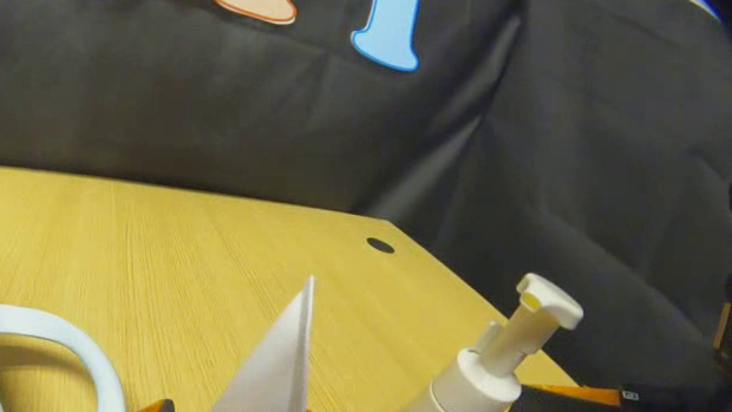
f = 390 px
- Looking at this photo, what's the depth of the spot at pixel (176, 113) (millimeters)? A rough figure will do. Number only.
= 482
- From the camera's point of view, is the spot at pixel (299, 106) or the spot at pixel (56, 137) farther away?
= spot at pixel (299, 106)
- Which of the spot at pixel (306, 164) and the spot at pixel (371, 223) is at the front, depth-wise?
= spot at pixel (306, 164)
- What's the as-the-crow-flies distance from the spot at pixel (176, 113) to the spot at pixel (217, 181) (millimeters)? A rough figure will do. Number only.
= 146
